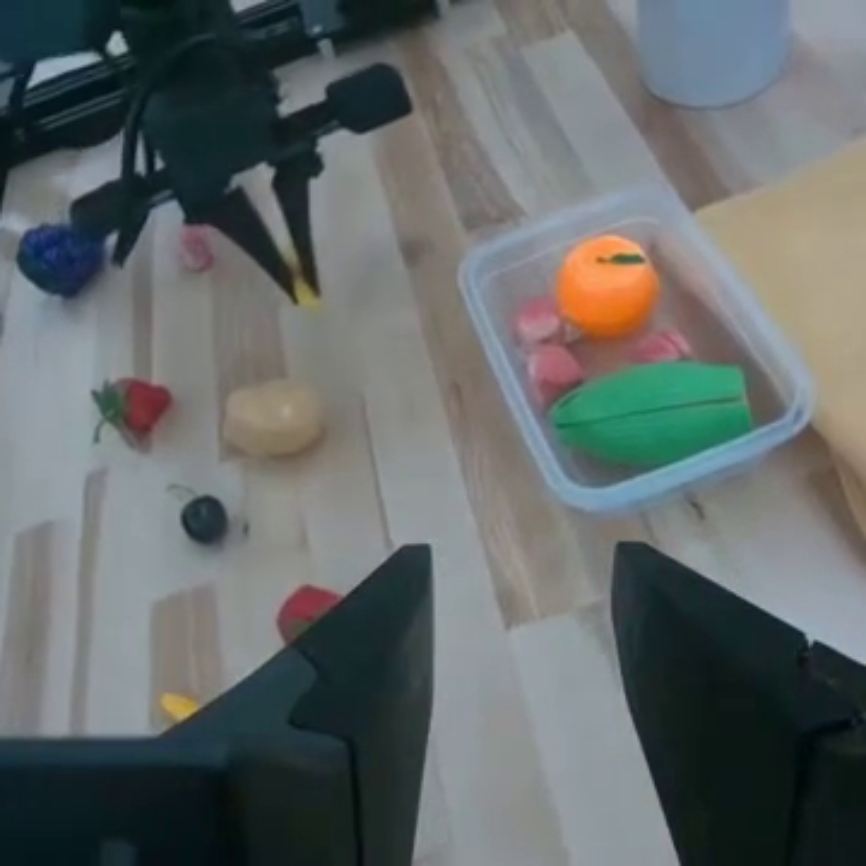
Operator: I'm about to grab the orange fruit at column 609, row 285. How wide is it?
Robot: 5.1 centimeters
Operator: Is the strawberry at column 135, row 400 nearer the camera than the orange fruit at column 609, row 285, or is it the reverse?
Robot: the orange fruit
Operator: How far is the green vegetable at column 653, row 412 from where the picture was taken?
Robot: 35.1 centimeters
